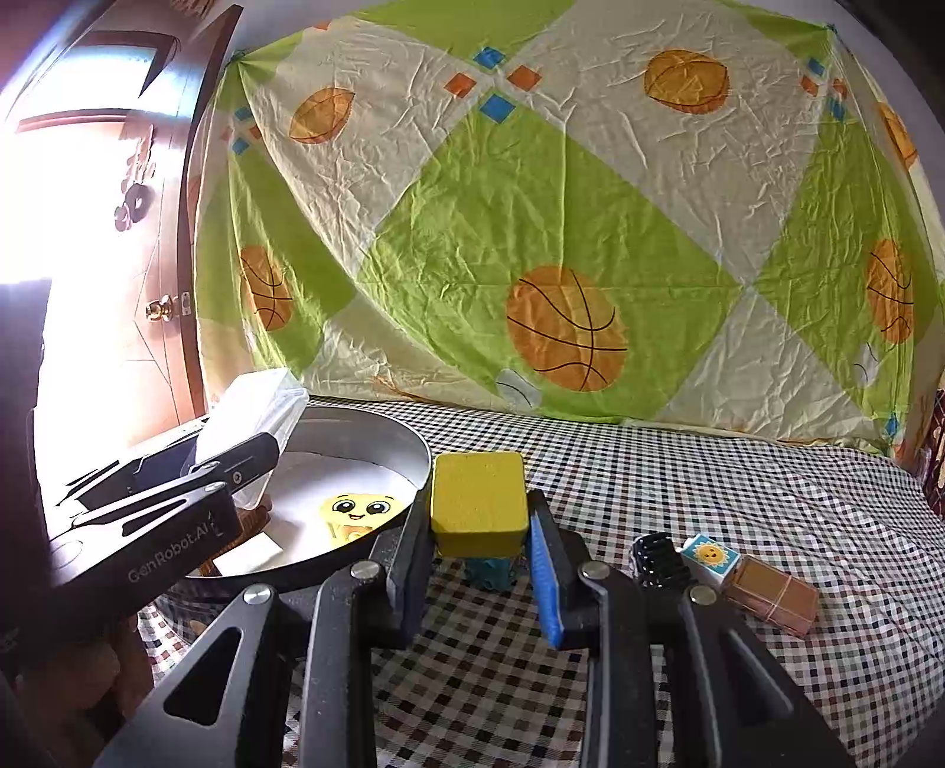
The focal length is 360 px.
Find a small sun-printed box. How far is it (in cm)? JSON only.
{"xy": [710, 561], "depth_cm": 18.1}
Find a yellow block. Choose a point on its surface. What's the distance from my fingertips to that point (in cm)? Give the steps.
Where the fingertips would meet: pixel (479, 506), depth ≈ 12.9 cm
Yellow block: pixel (477, 507), depth ≈ 10.6 cm
Ahead = object depth - fingertip depth = 10.6 - 12.9 = -2.3 cm
Right of the fingertips ≈ -0.1 cm
Down from the fingertips ≈ -0.6 cm
Distance = √(ahead² + right² + down²) = √((-2.3)² + (-0.1)² + (-0.6)²) = 2.4 cm
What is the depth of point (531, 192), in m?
0.390
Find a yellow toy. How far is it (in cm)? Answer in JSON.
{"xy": [352, 516], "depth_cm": 23.2}
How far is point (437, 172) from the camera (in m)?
0.410
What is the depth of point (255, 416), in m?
0.161
